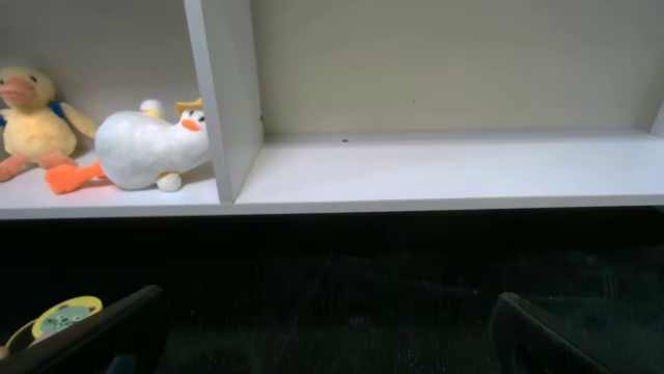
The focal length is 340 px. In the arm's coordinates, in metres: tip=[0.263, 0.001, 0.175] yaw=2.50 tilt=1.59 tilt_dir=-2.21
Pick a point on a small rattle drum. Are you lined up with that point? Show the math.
Small rattle drum: pixel (62, 318)
Where the gripper would land if lowered straight down: below the image
Offset right in the image ≈ -0.242 m
Offset up in the image ≈ 0.129 m
Image right, in the arm's axes = (cos(yaw), sin(yaw)) = (cos(2.50), sin(2.50)) = (-0.801, 0.598)
Image up, in the arm's axes = (-sin(yaw), cos(yaw)) = (-0.598, -0.801)
Move = offset right · image right + offset up · image up = -0.242 · (-0.801, 0.598) + 0.129 · (-0.598, -0.801) = (0.117, -0.248) m
Target = tip + move = (0.263, 0.001) + (0.117, -0.248) = (0.380, -0.247) m
Length of the move = √(0.117² + (-0.248)²) = 0.274 m
Lined up (within 0.02 m)? 0.274 ≥ 0.02, so no
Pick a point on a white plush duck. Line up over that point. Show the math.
White plush duck: pixel (156, 151)
Where the gripper would land if lowered straight down: below the image
Offset right in the image ≈ -0.171 m
Offset up in the image ≈ 0.224 m
Image right, in the arm's axes = (cos(yaw), sin(yaw)) = (cos(2.50), sin(2.50)) = (-0.801, 0.598)
Image up, in the arm's axes = (-sin(yaw), cos(yaw)) = (-0.598, -0.801)
Move = offset right · image right + offset up · image up = -0.171 · (-0.801, 0.598) + 0.224 · (-0.598, -0.801) = (0.003, -0.282) m
Target = tip + move = (0.263, 0.001) + (0.003, -0.282) = (0.266, -0.281) m
Length of the move = √(0.003² + (-0.282)²) = 0.282 m
Lined up to begin with (within 0.02 m)? 0.282 ≥ 0.02, so no
